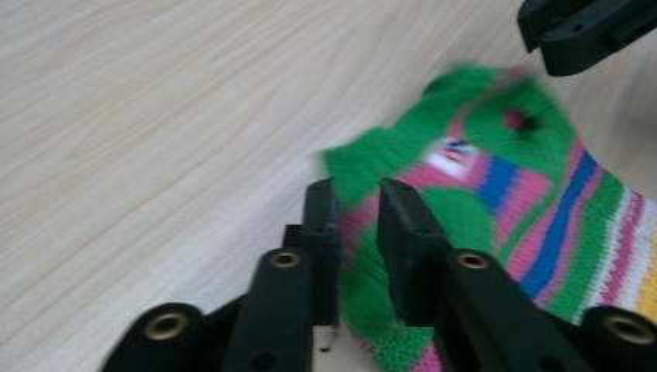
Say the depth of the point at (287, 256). It's about 0.073 meters away.
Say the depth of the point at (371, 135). It's about 0.180 meters away.
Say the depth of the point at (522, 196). It's about 0.162 meters away.
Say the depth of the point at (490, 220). It's about 0.153 meters away.
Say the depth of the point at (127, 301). It's about 0.147 meters away.
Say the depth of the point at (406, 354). It's about 0.117 meters away.
